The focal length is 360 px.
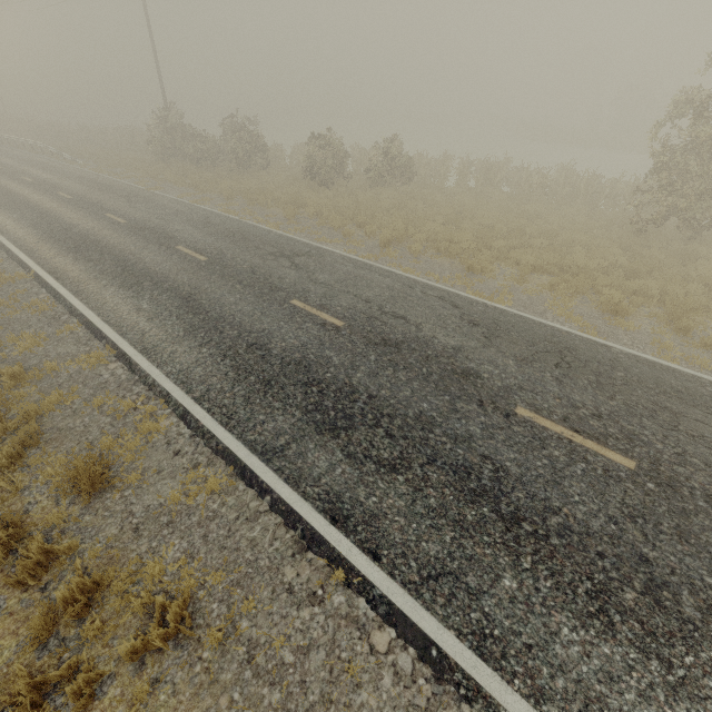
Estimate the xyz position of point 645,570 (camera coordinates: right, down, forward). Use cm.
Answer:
(335, 248, 412)

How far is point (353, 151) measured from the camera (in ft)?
85.4

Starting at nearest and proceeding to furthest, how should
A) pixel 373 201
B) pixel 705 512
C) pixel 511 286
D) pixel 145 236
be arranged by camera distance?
pixel 705 512 → pixel 511 286 → pixel 145 236 → pixel 373 201

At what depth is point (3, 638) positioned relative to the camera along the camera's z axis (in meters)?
3.74

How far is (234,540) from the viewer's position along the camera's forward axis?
15.0 feet

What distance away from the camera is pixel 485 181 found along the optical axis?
2153 centimetres

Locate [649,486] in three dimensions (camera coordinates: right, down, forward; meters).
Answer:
(4.09, 1.82, 4.97)

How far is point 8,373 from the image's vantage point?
268 inches

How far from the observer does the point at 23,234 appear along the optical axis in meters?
13.2

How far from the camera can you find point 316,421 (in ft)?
19.5

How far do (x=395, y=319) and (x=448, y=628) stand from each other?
606cm

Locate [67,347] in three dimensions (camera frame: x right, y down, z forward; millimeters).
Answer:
(-6392, -185, 7883)

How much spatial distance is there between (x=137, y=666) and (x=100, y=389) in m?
4.88

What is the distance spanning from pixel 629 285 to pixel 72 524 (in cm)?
1462

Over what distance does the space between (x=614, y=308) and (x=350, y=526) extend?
356 inches

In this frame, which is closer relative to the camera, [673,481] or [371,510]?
[371,510]

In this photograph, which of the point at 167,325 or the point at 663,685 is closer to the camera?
the point at 663,685

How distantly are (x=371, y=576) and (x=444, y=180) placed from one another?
22656mm

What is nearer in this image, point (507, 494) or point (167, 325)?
point (507, 494)

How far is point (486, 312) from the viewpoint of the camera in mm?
9047

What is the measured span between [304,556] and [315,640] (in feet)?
2.79

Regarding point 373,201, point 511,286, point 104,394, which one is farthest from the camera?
point 373,201

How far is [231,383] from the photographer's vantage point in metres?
6.70
